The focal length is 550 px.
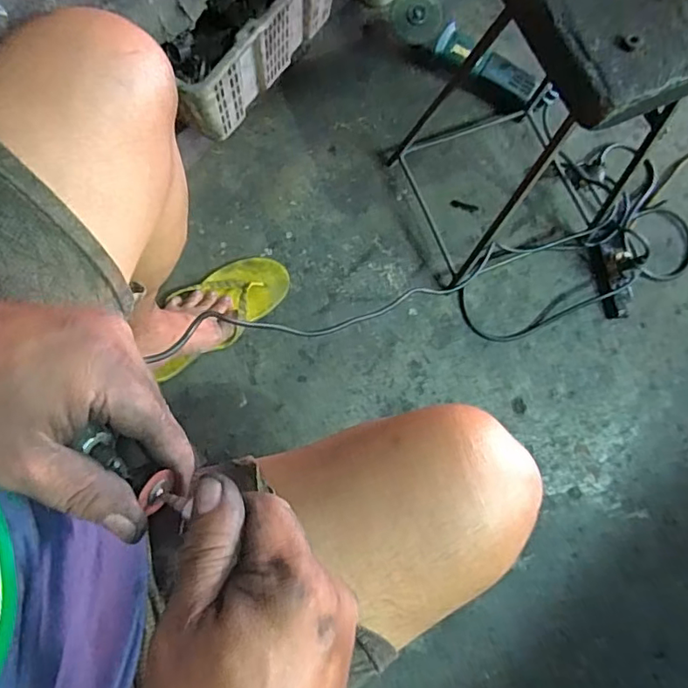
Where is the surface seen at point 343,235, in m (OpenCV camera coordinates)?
(-0.003, -0.189, 0.942)

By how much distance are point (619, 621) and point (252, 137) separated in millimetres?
977

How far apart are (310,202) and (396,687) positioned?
2.533 feet

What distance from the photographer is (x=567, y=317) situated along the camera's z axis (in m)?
0.938

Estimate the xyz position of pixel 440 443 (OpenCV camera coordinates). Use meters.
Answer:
(0.062, 0.064, 0.365)

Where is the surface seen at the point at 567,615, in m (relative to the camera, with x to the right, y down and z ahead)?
(0.331, 0.404, 0.865)

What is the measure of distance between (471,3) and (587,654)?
1.118 metres

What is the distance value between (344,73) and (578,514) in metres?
0.855

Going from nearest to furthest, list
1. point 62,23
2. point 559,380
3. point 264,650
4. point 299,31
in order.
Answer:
1. point 264,650
2. point 62,23
3. point 299,31
4. point 559,380

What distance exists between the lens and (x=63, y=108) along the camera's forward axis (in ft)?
1.105

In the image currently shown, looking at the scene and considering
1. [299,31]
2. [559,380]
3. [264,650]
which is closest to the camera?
[264,650]

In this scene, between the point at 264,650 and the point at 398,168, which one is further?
the point at 398,168

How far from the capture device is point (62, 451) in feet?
0.772

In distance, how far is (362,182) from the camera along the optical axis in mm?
965

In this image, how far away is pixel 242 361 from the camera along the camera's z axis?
0.884 meters

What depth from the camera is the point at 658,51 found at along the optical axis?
1.559 feet

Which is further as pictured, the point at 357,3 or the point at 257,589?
the point at 357,3

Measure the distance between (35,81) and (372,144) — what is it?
2.365 ft

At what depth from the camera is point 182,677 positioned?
19.9 cm

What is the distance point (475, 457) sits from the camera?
0.358 meters

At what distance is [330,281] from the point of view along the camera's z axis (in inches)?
36.53

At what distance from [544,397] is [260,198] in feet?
1.896
